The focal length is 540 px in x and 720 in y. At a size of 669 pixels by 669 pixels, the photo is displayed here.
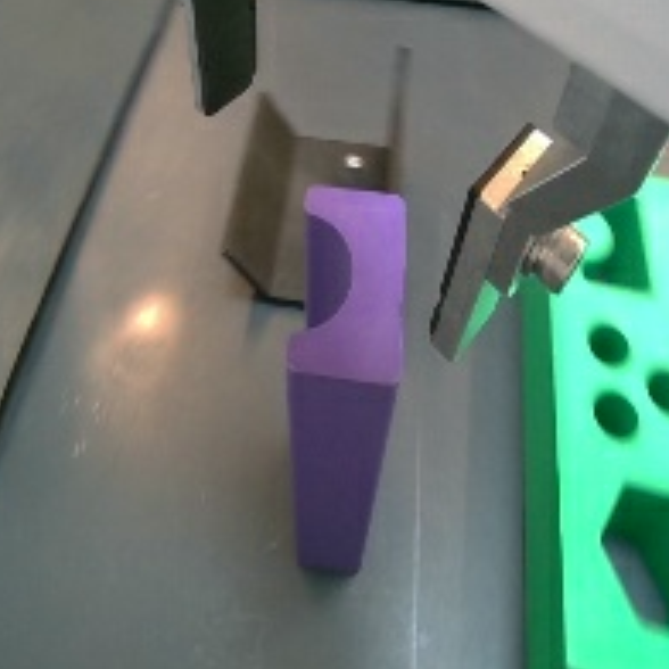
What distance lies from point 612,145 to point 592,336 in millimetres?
234

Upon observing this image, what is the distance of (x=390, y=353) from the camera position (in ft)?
0.54

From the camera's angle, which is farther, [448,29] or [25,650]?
[448,29]

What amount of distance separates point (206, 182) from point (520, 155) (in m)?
0.33

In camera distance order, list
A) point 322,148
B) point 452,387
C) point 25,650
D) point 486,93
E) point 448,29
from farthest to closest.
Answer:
point 448,29
point 486,93
point 322,148
point 452,387
point 25,650

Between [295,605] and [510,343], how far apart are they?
0.18 m

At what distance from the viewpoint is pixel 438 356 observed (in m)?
0.34

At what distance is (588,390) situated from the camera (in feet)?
0.92

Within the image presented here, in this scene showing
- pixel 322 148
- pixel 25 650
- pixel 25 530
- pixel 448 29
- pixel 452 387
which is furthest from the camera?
pixel 448 29

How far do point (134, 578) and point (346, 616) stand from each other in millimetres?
111

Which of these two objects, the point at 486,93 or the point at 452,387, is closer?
the point at 452,387

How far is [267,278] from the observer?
349 millimetres

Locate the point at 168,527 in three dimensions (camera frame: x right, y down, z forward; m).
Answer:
(-0.090, 0.079, 0.289)

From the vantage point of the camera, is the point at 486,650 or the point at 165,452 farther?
the point at 165,452

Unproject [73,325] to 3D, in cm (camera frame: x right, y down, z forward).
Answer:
(-17.1, -0.4, 33.8)

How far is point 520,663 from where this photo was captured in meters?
0.27

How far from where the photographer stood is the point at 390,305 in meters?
0.17

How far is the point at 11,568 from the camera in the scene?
27.4cm

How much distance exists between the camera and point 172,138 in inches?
16.40

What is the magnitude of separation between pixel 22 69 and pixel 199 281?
0.567ft

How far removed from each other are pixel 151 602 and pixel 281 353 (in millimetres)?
130

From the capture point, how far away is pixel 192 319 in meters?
0.34

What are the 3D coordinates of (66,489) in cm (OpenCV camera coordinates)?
(-15.1, 6.6, 29.4)
